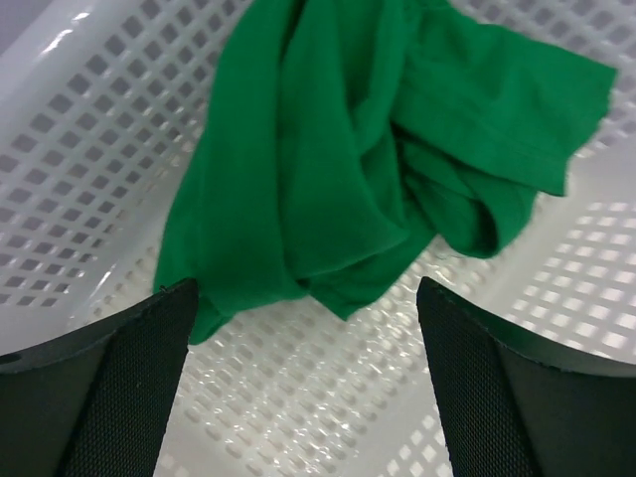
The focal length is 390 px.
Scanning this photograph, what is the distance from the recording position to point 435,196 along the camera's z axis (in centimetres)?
21.1

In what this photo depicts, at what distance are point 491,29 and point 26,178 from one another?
0.228 m

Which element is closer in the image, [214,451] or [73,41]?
[73,41]

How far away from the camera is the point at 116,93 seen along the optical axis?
175mm

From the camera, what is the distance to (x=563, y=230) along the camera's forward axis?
0.235m

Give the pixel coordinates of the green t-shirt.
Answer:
[368,169]

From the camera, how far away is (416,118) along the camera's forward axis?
190mm

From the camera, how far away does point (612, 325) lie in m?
0.178

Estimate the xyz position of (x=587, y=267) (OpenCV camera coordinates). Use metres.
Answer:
(0.144, 0.014, 0.210)

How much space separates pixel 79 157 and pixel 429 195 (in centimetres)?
17.7

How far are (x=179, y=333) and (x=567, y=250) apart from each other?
21.8 cm

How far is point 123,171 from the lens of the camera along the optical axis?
210mm

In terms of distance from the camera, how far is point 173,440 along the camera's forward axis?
0.224 m

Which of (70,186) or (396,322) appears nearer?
(70,186)

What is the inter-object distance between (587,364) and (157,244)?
219mm

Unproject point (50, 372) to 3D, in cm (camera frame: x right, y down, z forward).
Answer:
(-4.9, 2.3, 6.8)

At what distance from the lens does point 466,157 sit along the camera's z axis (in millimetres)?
185

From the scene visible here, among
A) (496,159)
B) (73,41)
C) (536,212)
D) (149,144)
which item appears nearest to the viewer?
(73,41)
